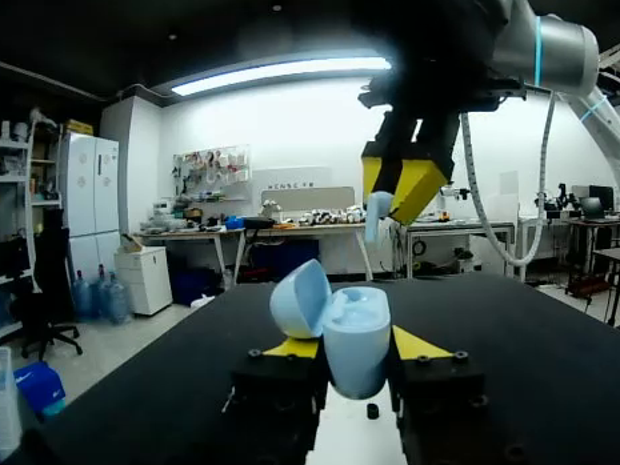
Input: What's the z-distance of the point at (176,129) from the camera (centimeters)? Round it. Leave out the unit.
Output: 341
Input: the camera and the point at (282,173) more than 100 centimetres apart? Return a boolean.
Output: True
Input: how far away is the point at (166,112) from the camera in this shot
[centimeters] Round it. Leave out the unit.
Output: 345
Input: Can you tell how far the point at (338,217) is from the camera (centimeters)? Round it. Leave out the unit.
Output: 277
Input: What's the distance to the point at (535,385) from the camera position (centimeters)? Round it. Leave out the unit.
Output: 18
